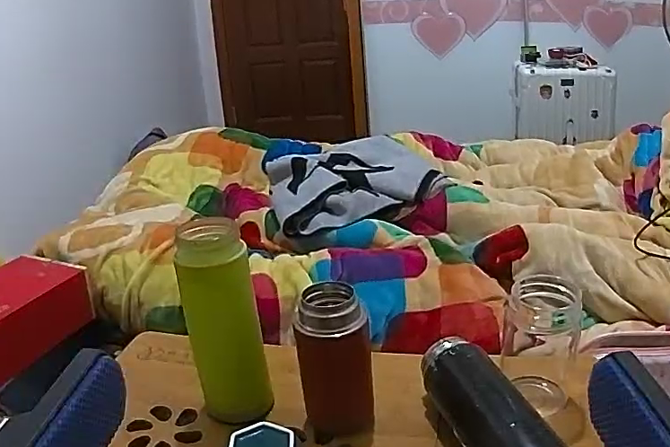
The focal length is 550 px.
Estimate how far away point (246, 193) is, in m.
1.292
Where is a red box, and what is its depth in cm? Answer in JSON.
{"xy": [22, 305], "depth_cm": 67.1}
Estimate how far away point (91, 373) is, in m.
0.101
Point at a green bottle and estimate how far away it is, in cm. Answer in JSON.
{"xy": [212, 257], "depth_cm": 42.6}
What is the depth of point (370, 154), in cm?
119.3
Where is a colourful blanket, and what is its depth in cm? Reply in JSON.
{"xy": [621, 216], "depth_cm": 95.8}
